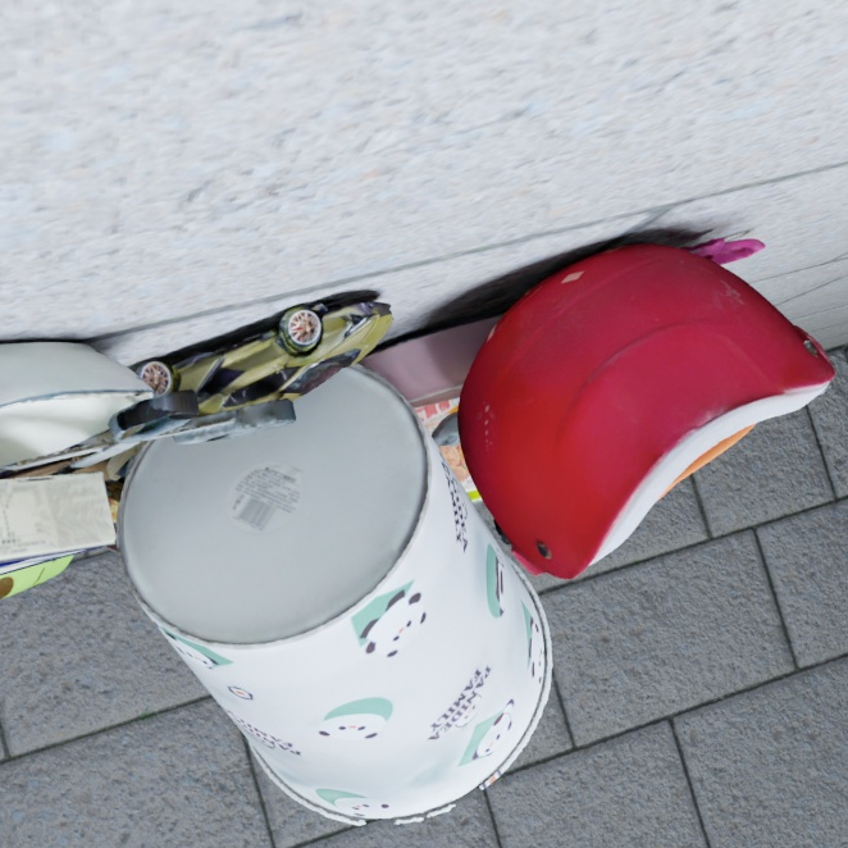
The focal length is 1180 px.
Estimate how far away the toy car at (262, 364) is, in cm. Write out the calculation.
Opposite edges: (158, 395), (391, 310)
True size: about 13.1 cm
Size in pixels = sqrt((391 - 158)^2 + (395 - 310)^2) = 248 px
Depth = focal length * true size / size in pixels = 1180 * 13.1 / 248 = 62.3 cm
